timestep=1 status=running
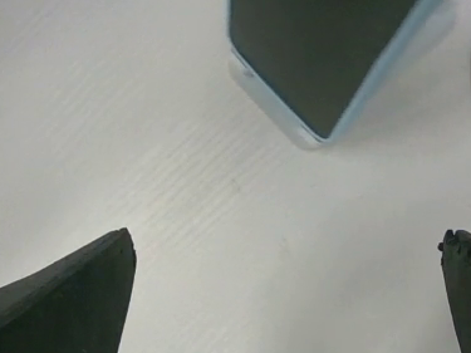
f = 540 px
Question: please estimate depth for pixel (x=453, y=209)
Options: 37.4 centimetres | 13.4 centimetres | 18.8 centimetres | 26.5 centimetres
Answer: 26.5 centimetres

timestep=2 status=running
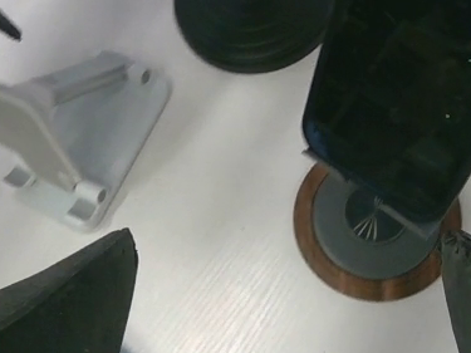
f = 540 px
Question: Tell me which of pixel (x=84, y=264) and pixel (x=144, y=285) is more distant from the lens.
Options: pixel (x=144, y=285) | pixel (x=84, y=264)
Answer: pixel (x=144, y=285)

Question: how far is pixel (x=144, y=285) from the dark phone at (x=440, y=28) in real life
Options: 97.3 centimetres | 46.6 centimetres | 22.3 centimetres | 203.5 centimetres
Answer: 22.3 centimetres

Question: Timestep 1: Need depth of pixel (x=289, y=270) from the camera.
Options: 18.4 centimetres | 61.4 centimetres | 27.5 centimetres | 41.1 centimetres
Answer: 27.5 centimetres

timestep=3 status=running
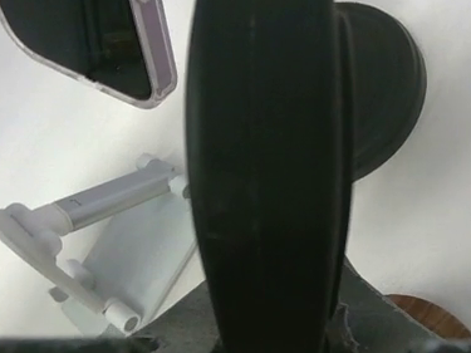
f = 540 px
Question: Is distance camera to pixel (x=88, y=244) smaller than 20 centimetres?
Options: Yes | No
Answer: No

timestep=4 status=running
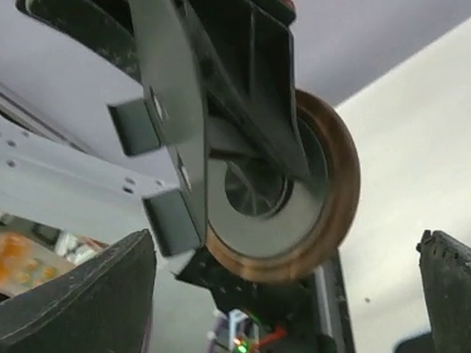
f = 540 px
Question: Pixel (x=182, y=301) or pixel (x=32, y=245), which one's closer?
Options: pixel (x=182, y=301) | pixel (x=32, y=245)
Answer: pixel (x=182, y=301)

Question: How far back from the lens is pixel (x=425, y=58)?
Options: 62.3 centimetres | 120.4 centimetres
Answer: 62.3 centimetres

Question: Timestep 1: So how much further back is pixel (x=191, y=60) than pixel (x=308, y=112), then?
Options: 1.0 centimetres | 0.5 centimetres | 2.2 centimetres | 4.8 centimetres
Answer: 4.8 centimetres

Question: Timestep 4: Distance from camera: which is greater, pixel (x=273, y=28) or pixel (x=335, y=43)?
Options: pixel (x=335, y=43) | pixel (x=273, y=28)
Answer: pixel (x=335, y=43)

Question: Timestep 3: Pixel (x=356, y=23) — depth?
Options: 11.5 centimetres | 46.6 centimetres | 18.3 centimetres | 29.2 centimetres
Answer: 29.2 centimetres

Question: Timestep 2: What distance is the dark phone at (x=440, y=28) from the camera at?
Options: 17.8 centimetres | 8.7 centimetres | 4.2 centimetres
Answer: 17.8 centimetres

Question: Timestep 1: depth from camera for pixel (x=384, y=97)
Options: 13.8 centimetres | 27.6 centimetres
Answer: 27.6 centimetres

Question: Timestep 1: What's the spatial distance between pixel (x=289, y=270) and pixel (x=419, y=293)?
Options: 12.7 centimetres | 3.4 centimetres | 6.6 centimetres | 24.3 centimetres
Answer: 6.6 centimetres

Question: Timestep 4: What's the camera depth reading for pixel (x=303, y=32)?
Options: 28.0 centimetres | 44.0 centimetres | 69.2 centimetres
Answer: 69.2 centimetres

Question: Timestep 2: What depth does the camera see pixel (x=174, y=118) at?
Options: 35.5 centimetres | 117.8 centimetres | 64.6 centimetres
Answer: 35.5 centimetres

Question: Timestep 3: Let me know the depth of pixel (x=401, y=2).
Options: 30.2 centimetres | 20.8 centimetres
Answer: 30.2 centimetres

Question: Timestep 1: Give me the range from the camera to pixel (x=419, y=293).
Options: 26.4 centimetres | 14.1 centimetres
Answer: 26.4 centimetres

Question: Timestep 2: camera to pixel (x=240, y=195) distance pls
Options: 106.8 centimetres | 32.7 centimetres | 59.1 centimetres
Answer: 32.7 centimetres

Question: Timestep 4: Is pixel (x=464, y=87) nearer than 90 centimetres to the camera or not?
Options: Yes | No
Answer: Yes

